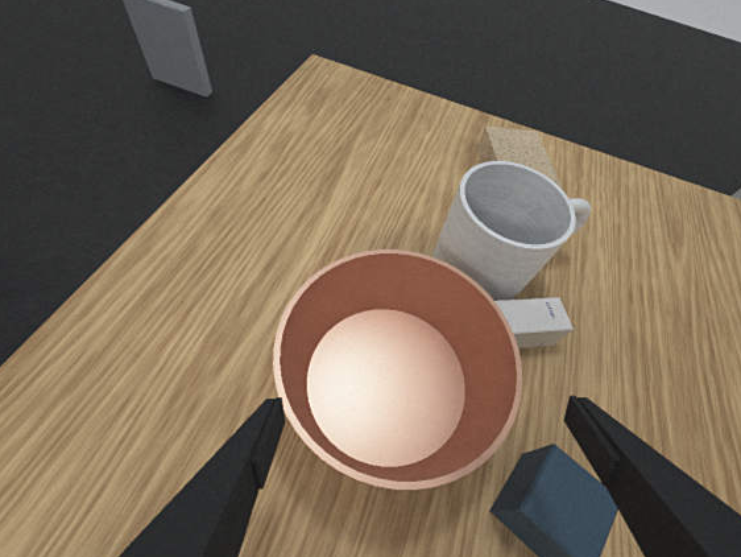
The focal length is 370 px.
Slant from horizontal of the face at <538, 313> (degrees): 0
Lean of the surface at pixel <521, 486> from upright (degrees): 0
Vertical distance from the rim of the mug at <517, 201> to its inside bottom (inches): 2.6
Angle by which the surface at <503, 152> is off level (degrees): 1
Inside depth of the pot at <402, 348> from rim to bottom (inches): 1.9
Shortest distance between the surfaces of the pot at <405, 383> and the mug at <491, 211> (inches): 0.9
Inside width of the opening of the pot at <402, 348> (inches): 4.8
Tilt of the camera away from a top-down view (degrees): 34
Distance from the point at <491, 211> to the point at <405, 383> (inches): 6.1
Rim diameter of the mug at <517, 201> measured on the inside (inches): 2.8
